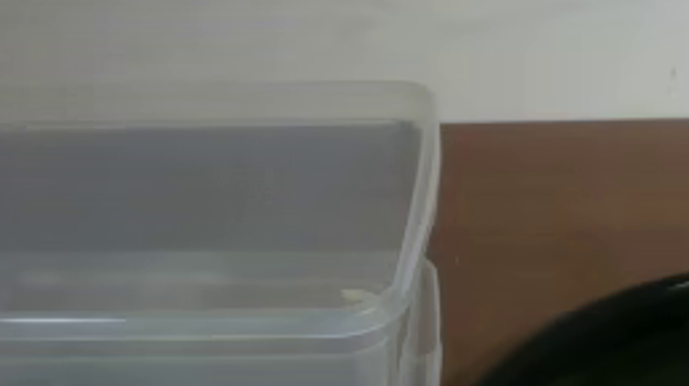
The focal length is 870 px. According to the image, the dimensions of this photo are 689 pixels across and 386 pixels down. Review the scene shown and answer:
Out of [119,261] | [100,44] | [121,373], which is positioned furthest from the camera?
[100,44]

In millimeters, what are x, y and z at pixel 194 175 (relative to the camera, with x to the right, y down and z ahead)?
(-71, -7, 442)

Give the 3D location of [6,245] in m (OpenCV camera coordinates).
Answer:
(-0.173, 0.029, 0.480)

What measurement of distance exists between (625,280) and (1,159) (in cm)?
31.1

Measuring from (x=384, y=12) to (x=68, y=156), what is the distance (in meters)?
0.24

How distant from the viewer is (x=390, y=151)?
0.41 metres

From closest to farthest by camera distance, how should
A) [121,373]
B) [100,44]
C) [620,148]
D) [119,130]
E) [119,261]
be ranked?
[121,373]
[119,130]
[119,261]
[620,148]
[100,44]

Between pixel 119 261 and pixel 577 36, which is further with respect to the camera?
pixel 577 36

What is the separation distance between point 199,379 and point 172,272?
20.2 centimetres

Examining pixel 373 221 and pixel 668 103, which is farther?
pixel 668 103

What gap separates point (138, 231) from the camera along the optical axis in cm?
46.5

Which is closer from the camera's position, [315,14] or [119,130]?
[119,130]

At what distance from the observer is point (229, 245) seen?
0.46m

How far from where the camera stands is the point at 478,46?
0.60 meters

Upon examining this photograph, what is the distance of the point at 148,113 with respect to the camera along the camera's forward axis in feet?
1.42

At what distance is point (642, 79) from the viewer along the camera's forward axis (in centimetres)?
59.4

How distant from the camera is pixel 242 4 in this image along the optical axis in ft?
1.98

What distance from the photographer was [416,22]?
0.59 meters

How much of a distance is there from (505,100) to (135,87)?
0.26m

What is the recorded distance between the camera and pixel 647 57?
588 mm

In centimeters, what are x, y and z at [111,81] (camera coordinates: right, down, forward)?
(-15.7, -7.5, 63.9)

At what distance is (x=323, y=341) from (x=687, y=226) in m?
0.31

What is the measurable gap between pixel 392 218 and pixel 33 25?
323 mm
